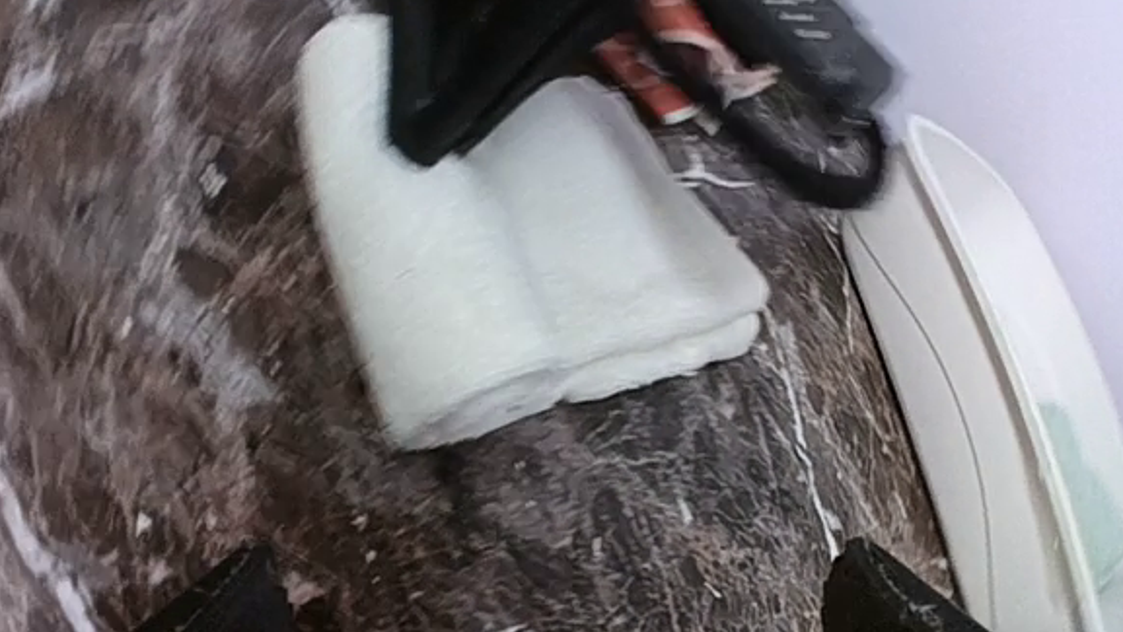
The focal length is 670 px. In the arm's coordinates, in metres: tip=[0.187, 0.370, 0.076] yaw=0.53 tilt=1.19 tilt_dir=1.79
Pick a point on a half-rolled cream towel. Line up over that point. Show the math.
Half-rolled cream towel: at (579, 280)
Where the gripper would land: (377, 609)
Error right in the picture ≈ 0.047 m
Error up in the picture ≈ 0.104 m
Picture right, in the arm's axes = (cos(yaw), sin(yaw)) = (cos(0.53), sin(0.53)) = (0.863, 0.506)
Picture up, in the arm's axes = (-sin(yaw), cos(yaw)) = (-0.506, 0.863)
Move = error right × picture right + error up × picture up = 0.047 × (0.863, 0.506) + 0.104 × (-0.506, 0.863) = (-0.012, 0.114) m
Target = tip + move = (0.187, 0.370) + (-0.012, 0.114) = (0.175, 0.484) m
Length of the move = √((-0.012)² + 0.114²) = 0.115 m
Lined up to begin with (within 0.02 m)? 0.115 ≥ 0.02, so no
